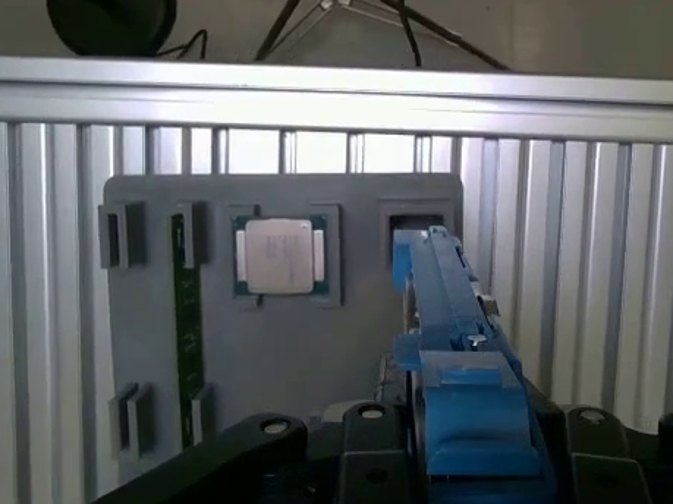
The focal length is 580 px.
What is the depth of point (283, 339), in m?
0.337
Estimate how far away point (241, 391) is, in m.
0.339
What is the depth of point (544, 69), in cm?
113.8
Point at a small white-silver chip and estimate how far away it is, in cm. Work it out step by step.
Pixel: (277, 265)
Opposite edges: (239, 256), (313, 256)
Span in the image = 313 - 239 = 74 px
Actual span ≈ 4.1 cm
Distance from the camera = focal length × actual span / span in the image = 580 × 4.1 / 74 = 32.1 cm
